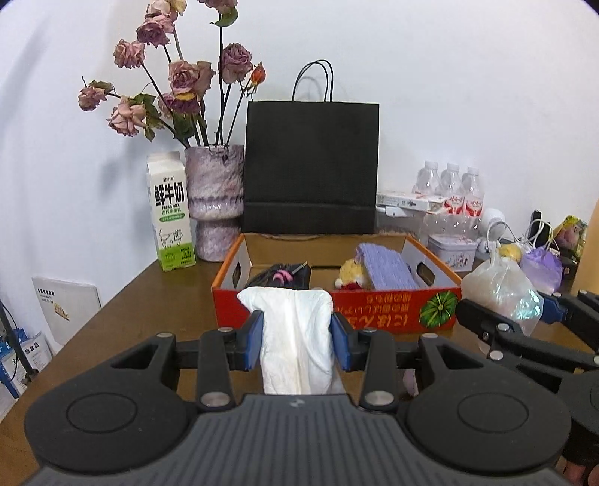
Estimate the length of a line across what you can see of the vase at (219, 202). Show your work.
Physical size ≈ 11.1 cm
Opposite edges: (188, 204), (243, 202)
Apparent size = sqrt((243 - 188)^2 + (204 - 202)^2) = 55 px
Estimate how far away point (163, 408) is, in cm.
5.1
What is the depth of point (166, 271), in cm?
51.7
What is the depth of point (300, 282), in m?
0.384
